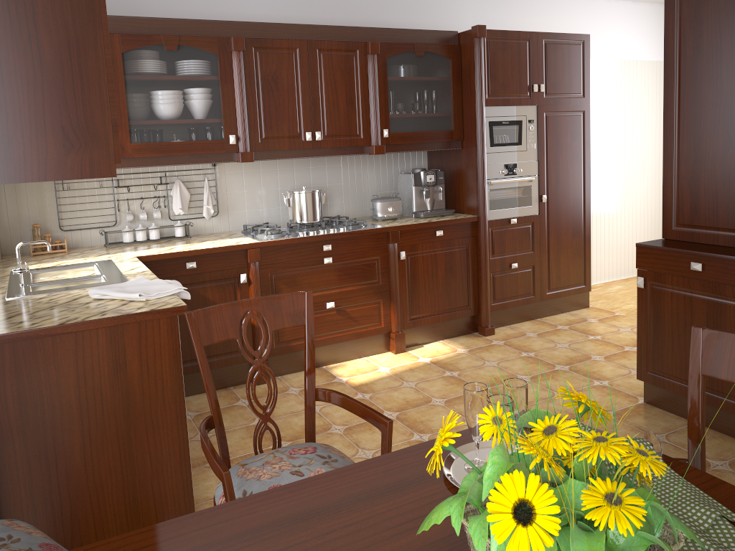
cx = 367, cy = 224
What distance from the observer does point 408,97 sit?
4056 mm

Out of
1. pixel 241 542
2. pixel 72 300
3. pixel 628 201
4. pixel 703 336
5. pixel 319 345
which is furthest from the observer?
pixel 628 201

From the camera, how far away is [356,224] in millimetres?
3958

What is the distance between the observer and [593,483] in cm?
70

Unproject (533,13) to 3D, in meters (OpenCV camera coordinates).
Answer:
(1.32, -1.68, 5.05)

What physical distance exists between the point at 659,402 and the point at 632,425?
0.82 ft

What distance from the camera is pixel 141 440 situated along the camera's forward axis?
2.12 meters

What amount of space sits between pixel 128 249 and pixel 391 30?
2051 mm

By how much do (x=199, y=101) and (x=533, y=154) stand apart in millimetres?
2304

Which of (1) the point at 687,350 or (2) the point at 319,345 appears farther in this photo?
(2) the point at 319,345

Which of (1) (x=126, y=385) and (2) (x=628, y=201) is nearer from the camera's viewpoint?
(1) (x=126, y=385)

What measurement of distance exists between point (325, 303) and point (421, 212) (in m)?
0.93

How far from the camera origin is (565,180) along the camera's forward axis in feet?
15.0

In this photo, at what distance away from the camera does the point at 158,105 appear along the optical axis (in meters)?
3.36

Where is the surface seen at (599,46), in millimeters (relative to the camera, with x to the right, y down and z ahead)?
(1979, -1522, 5408)

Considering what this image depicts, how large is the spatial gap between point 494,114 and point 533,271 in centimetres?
116

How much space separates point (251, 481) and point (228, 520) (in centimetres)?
46

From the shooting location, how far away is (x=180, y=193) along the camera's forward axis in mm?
3812

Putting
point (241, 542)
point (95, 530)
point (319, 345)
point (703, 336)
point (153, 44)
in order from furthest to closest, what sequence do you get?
1. point (319, 345)
2. point (153, 44)
3. point (95, 530)
4. point (703, 336)
5. point (241, 542)

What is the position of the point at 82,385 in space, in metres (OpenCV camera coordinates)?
(-0.90, 0.51, 2.02)

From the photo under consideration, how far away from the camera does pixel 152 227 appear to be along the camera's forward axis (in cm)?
372

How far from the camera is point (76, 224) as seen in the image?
3639mm

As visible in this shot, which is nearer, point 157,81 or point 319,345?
point 157,81
